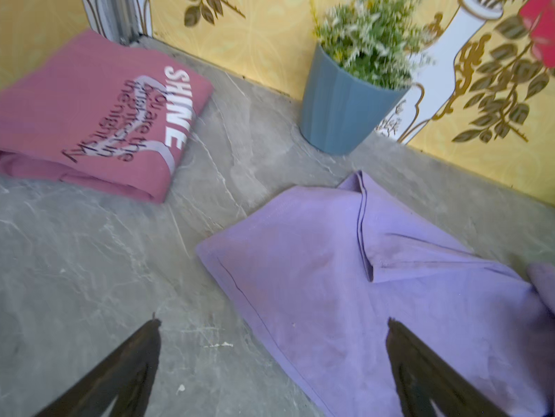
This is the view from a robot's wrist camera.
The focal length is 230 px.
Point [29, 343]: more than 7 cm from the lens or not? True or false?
true
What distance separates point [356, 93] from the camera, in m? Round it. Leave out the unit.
0.28
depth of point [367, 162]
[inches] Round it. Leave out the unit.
16
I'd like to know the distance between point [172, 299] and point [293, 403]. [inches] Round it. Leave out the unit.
5
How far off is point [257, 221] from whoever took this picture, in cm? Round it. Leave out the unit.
28
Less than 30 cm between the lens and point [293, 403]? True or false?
true
